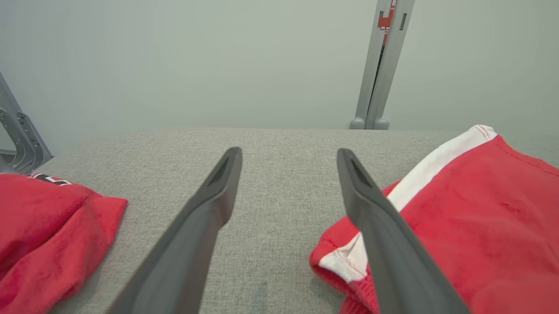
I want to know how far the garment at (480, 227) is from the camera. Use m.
Depth: 0.171 meters.
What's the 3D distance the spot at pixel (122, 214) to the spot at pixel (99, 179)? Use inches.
That's roughly 2.9 inches.
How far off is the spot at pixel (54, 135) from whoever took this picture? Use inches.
Looks like 27.9 inches.
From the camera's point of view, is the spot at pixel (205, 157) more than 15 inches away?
no
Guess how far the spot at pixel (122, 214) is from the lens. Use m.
Roughly 0.215 meters.
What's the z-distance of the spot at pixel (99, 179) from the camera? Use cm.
The camera is 25.6 centimeters from the spot at pixel (99, 179).
